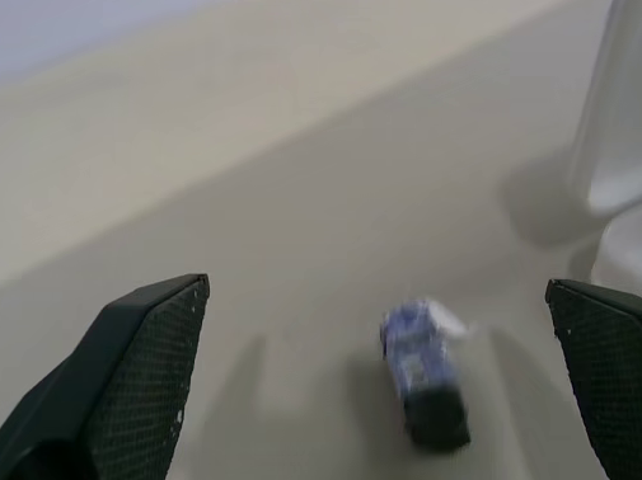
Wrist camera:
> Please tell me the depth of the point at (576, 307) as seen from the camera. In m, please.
0.091 meters
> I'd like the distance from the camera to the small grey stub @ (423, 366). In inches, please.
4.6 inches
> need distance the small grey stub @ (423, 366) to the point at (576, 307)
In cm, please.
3.9 centimeters
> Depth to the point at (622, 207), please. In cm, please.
15.4 centimeters
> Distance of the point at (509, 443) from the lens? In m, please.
0.115 meters
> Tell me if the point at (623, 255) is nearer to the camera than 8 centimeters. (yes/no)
no
